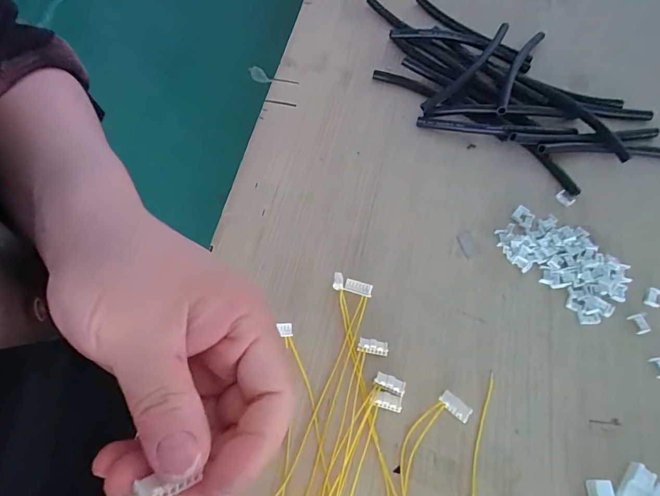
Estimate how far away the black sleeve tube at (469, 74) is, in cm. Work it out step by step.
Edges: (507, 29), (423, 114)
Real span ≈ 11.0 cm
Apparent span = √((507 − 423)² + (114 − 29)²) = 120 px
Focal length ≈ 400 px
Depth = focal length × real span ÷ apparent span = 400 × 11.0 ÷ 120 = 36.7 cm
